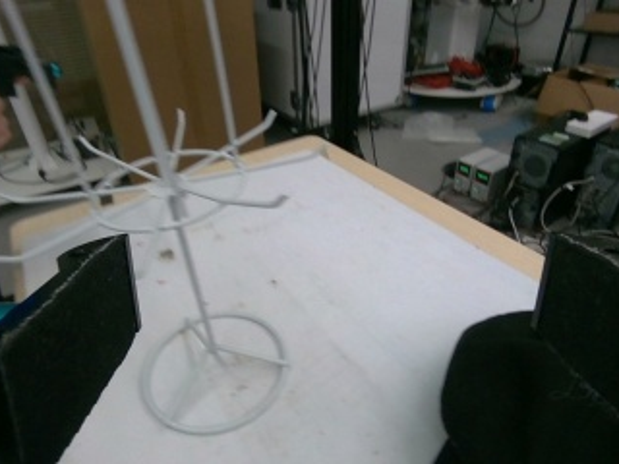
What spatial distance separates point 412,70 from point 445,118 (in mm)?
452

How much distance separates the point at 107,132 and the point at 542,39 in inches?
112.71

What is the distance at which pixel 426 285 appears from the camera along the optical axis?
479mm

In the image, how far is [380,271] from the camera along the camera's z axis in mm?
501

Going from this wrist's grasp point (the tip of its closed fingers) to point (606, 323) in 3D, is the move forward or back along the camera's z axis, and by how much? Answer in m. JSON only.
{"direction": "back", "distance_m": 0.034}

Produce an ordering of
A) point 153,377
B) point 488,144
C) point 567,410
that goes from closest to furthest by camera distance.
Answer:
point 567,410, point 153,377, point 488,144

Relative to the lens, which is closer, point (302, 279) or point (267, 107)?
point (302, 279)

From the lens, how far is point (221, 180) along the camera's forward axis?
0.723m

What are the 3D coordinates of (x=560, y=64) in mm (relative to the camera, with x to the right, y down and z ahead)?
(1657, -1110, 2851)

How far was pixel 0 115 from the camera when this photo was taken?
437mm

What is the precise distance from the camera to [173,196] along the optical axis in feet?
0.857

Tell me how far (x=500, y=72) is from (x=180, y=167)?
2.220m

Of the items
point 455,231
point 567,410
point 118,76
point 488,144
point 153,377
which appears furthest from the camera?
point 488,144

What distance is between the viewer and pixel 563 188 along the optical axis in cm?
157.4

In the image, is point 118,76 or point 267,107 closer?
point 118,76

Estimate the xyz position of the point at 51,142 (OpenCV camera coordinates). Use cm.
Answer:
(-146.0, -50.9, 229.8)

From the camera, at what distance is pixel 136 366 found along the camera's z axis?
15.44 inches

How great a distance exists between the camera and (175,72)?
6.006 feet

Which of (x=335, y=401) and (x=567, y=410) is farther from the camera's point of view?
(x=335, y=401)

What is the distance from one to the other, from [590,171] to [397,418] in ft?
5.323

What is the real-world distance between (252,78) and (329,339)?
184.5cm

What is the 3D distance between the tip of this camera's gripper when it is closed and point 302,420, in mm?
275

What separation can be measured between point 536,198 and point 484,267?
1269 millimetres

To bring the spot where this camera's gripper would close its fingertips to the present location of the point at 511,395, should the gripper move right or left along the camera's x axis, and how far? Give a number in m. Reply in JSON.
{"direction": "right", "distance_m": 0.130}

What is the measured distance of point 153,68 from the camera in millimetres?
1783

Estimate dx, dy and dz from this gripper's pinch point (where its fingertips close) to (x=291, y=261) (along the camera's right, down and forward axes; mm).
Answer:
(-27, 31, 410)

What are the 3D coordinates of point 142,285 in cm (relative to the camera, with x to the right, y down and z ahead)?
(-19.9, 6.3, 49.0)
